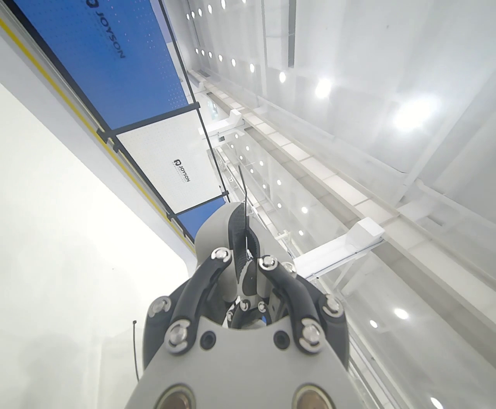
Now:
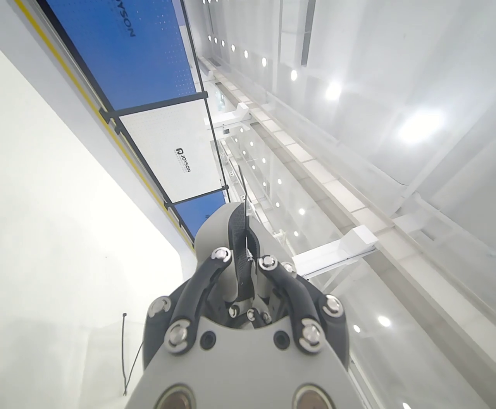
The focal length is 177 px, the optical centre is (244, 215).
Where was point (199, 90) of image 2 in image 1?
[191, 102]
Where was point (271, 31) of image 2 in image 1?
[256, 38]
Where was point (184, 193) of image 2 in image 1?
[186, 203]
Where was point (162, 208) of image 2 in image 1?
[165, 220]
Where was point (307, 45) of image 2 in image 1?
[292, 47]
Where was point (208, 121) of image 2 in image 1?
[202, 131]
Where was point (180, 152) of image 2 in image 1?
[178, 163]
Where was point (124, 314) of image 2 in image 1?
[134, 322]
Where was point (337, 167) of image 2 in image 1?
[335, 162]
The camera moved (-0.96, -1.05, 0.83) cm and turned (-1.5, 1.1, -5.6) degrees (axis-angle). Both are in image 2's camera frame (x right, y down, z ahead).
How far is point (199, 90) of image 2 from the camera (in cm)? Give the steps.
In image 1: (191, 102)
Lens distortion: small
With the camera's turn undone = (191, 102) rotated by (1.5, -1.1, 5.6) degrees = (198, 90)
Parallax in x = 198 - 199 = -1 px, too small to triangulate
Depth: about 189.6 cm
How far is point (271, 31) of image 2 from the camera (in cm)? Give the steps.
In image 1: (256, 38)
Lens distortion: too large to triangulate
Depth: about 405.0 cm
